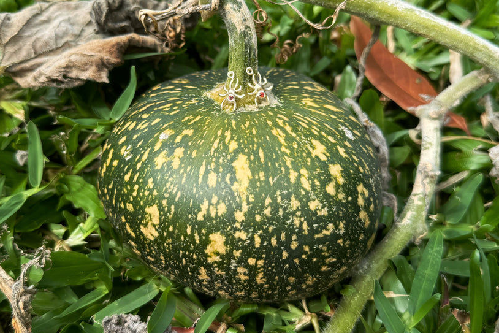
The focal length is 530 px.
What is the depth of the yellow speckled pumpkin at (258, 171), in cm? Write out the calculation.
Edges: (98, 184), (380, 184)
Actual size ≈ 15.5 cm
Apparent size = 380 - 98 = 282 px
Depth = focal length · actual size / apparent size = 530 · 15.5 / 282 = 29.1 cm
